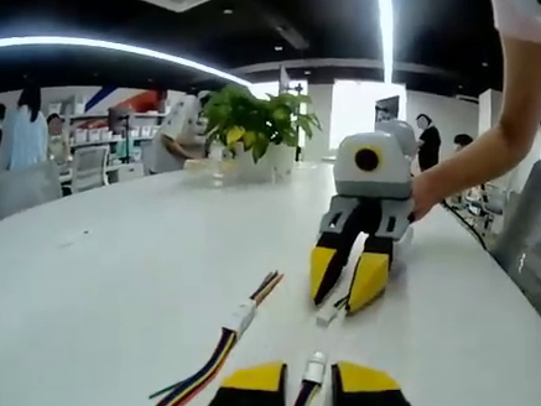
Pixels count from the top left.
The depth of the white plug near (327, 316) is one hundred sixty-one millimetres.
Point (451, 40) is more remote from the camera than point (303, 284) by two thousand five hundred twenty millimetres.
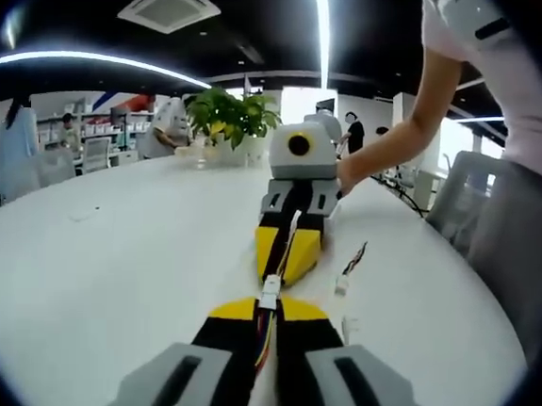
The depth of the wired white connector near (270, 290) is one hundred twenty-seven millimetres.
Point (422, 161) is more remote from the camera than point (247, 220) by two thousand eight hundred twenty-one millimetres.
